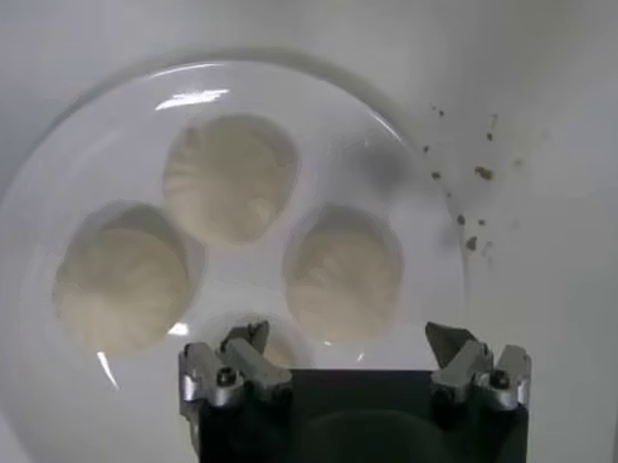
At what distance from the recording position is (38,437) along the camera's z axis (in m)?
0.281

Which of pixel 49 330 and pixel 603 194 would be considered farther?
pixel 603 194

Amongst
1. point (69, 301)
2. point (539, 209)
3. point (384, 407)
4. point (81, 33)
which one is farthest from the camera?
point (539, 209)

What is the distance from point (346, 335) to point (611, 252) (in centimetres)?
23.3

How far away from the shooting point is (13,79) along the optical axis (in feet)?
0.957

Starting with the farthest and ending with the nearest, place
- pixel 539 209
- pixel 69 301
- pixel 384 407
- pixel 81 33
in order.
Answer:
pixel 539 209
pixel 81 33
pixel 69 301
pixel 384 407

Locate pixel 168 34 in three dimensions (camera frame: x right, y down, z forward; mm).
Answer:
(-100, -140, 303)

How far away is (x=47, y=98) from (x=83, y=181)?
68mm

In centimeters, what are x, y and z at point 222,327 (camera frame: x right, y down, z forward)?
(-6.1, 6.8, 29.9)

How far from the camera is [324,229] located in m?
0.305

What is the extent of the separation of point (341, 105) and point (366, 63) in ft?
0.175

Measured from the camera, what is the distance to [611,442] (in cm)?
33.2

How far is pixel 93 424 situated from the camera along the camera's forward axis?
0.928ft

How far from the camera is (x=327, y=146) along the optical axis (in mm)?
298

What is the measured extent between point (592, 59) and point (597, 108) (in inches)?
1.61

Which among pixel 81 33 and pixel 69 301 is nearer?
pixel 69 301

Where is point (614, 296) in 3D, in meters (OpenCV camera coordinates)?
(0.256, 0.054, 0.333)

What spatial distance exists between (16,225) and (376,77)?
0.265m

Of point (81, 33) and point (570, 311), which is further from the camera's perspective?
point (570, 311)

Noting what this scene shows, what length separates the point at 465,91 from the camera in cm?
32.4

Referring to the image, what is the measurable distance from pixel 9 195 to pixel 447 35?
32.6cm

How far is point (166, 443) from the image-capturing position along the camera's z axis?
0.291 meters

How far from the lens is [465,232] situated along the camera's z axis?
0.322 meters
